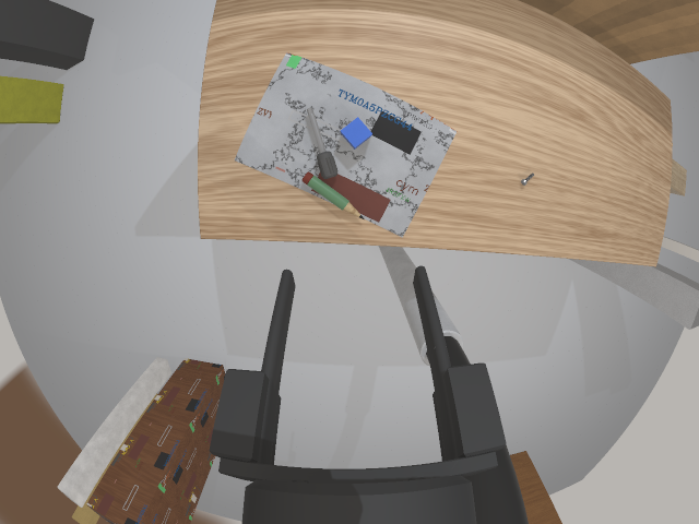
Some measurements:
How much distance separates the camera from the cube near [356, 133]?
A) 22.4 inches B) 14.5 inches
B
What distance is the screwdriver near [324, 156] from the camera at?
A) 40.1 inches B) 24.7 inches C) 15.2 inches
C
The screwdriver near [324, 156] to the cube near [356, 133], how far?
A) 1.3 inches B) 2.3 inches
B
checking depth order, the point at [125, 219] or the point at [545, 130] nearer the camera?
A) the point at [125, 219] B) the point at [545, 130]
B
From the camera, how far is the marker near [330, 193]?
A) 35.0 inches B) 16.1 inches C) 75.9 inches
B
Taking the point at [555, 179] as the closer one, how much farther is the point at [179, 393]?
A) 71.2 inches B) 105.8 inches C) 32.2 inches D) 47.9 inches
C
